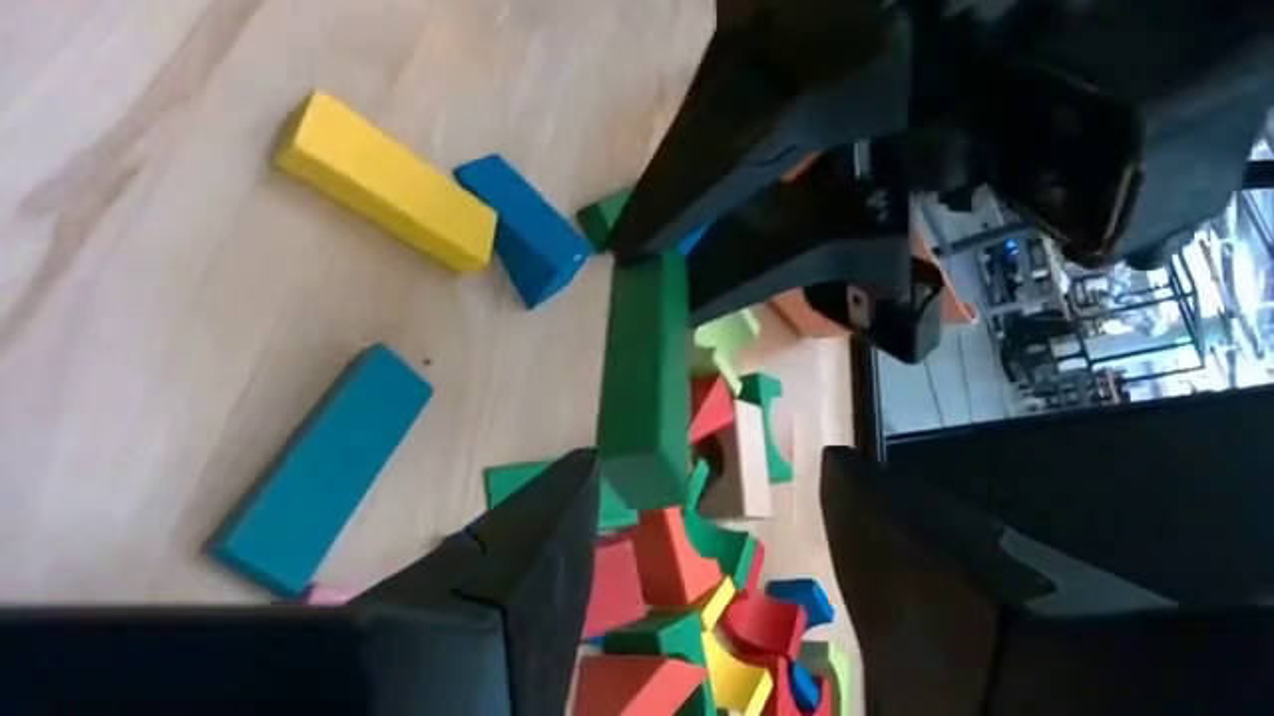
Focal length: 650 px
Question: From this camera angle, which side of the red block located at <618, 605> should you avoid searching to find the blue bar block located at <275, 536>: right or left?
Answer: right

Question: Going straight to the red block located at <618, 605> from the blue bar block located at <275, 536>, does the wrist move toward the image's left or right side?
Answer: right

